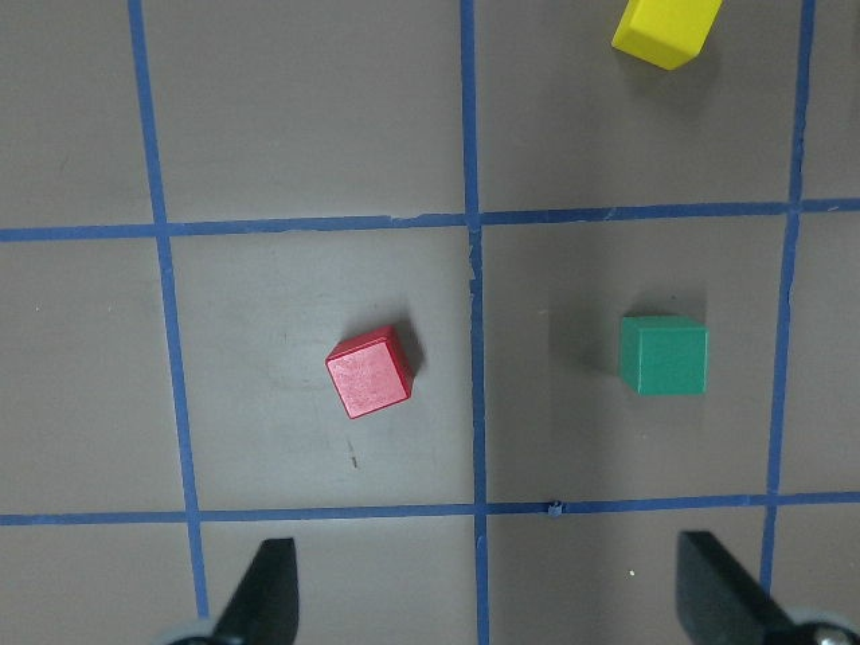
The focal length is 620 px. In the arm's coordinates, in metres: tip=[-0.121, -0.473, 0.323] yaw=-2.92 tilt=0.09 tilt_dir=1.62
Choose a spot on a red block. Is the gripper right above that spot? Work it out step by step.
Red block: pixel (368, 368)
Going straight down, the gripper lands at: (456, 315)
Offset right in the picture: about -0.064 m
Offset up in the picture: about -0.029 m
Picture right, in the arm's axes = (cos(yaw), sin(yaw)) = (cos(-2.92), sin(-2.92)) = (-0.976, -0.220)
Picture up, in the arm's axes = (-sin(yaw), cos(yaw)) = (0.220, -0.976)
Move = offset right * picture right + offset up * picture up = -0.064 * (-0.976, -0.220) + (-0.029) * (0.220, -0.976) = (0.056, 0.042) m
Goal = tip + move = (-0.121, -0.473) + (0.056, 0.042) = (-0.065, -0.431) m
Length of the move = sqrt(0.056^2 + 0.042^2) = 0.070 m
Lined up (within 0.02 m)? 0.070 >= 0.02, so no
